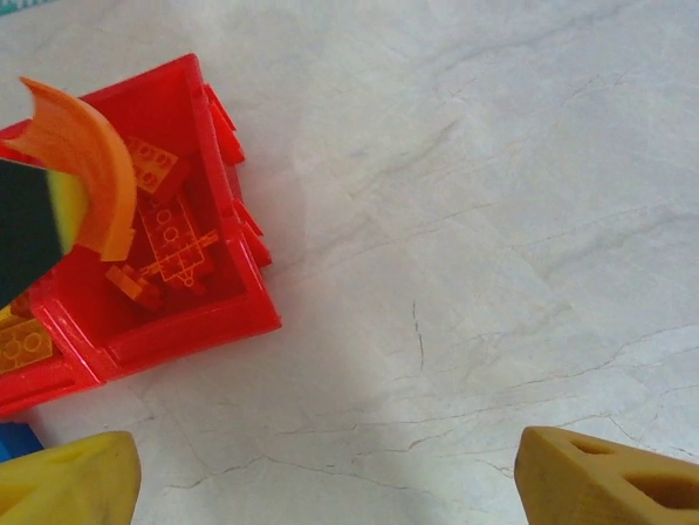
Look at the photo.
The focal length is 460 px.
Estimate the gripper-frame move that brings the fingertips to the orange lego at <68, 134>.
12 cm left, 4 cm up, 15 cm forward
